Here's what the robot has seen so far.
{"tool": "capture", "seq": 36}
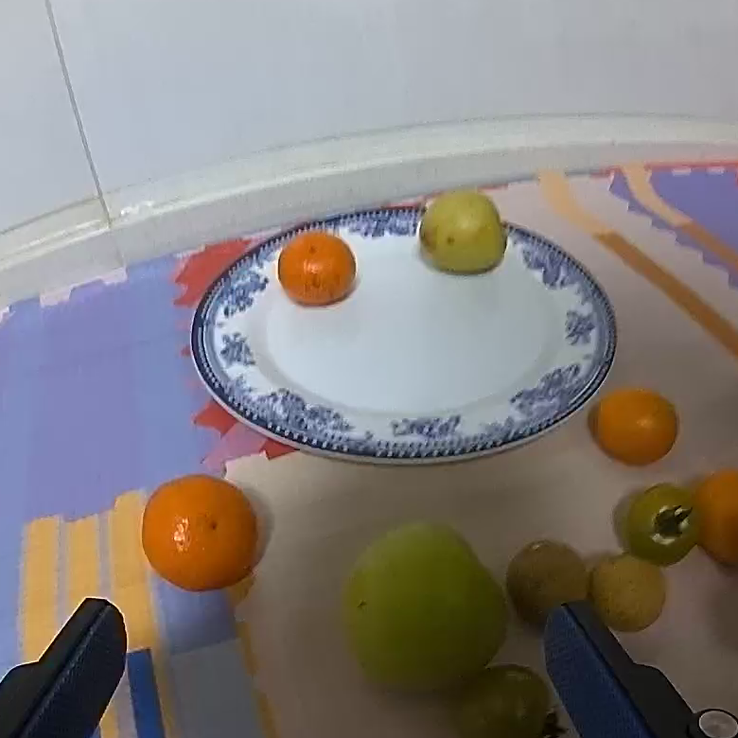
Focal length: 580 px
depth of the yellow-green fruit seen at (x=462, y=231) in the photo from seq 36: 0.29 m
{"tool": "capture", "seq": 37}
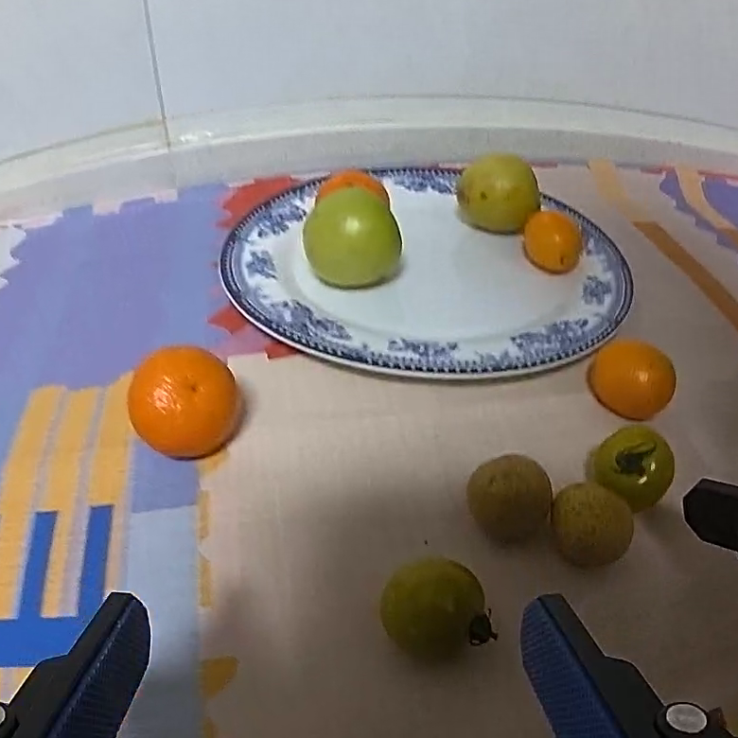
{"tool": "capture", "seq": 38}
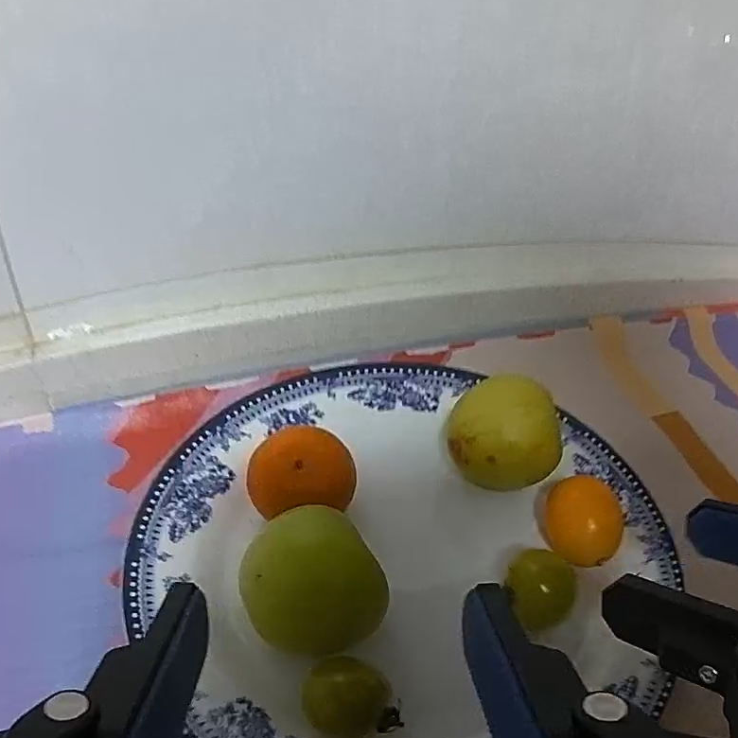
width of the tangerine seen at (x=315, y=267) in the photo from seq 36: 0.04 m
